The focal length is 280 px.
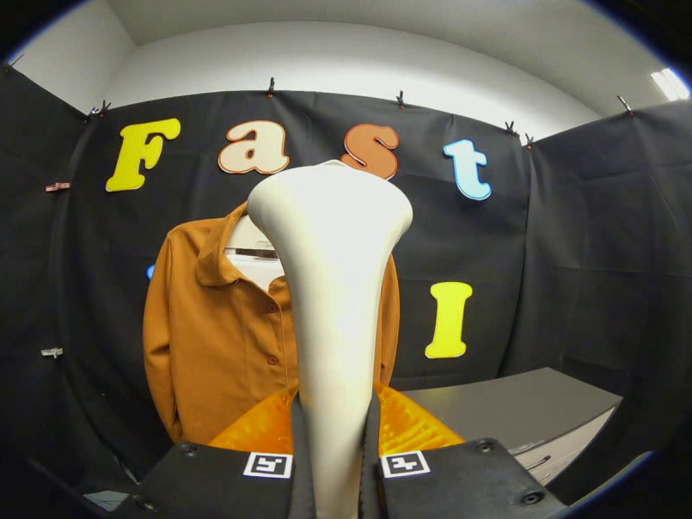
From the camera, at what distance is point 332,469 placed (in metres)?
0.092

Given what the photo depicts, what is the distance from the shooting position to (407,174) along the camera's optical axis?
910 mm

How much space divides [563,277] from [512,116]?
921mm

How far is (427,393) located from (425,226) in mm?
611

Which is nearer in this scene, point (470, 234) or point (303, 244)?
point (303, 244)

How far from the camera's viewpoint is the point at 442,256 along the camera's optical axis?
3.042 feet

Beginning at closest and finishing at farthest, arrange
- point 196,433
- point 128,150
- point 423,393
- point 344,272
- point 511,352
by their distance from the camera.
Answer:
1. point 344,272
2. point 196,433
3. point 423,393
4. point 128,150
5. point 511,352

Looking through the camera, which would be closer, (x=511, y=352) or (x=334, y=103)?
(x=334, y=103)

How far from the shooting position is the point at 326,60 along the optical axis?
0.915m

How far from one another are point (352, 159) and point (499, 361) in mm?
1064

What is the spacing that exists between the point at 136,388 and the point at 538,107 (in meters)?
2.439

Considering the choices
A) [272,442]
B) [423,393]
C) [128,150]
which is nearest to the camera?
[272,442]

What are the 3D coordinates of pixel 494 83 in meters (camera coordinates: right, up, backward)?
(0.811, 1.092, -1.063)

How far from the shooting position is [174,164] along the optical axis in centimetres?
76.1

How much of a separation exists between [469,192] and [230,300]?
0.896m

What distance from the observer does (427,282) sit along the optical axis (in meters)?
0.916

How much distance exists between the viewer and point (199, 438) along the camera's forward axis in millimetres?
348

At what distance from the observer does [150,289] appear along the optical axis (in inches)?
15.38

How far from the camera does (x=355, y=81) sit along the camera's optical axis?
3.041 feet

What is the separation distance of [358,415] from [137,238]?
915mm

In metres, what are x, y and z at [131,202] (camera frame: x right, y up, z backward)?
(-0.704, 0.221, -0.713)

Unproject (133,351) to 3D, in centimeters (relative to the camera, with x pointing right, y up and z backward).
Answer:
(-69.0, -34.3, -67.4)
